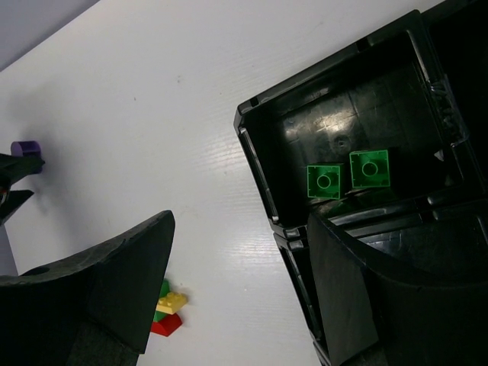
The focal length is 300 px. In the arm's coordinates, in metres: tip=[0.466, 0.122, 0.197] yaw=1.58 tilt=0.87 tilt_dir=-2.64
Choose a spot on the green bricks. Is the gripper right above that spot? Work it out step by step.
Green bricks: at (324, 181)
Going straight down, the gripper lands at: (326, 180)
Gap right in the image ~ -0.003 m
Gap up in the image ~ -0.001 m
Image right, in the arm's axes = (cos(yaw), sin(yaw)) = (cos(1.58), sin(1.58)) = (-0.009, 1.000)
Image up, in the arm's axes = (-sin(yaw), cos(yaw)) = (-1.000, -0.009)
Move = gap right * image right + gap up * image up = -0.003 * (-0.009, 1.000) + (-0.001) * (-1.000, -0.009) = (0.001, -0.003) m
New position = tip + move = (0.466, 0.122) + (0.001, -0.003) = (0.467, 0.119) m
Distance to move = sqrt(0.001**2 + (-0.003)**2) = 0.003 m
Lined up (within 0.02 m)? 0.003 < 0.02, so yes
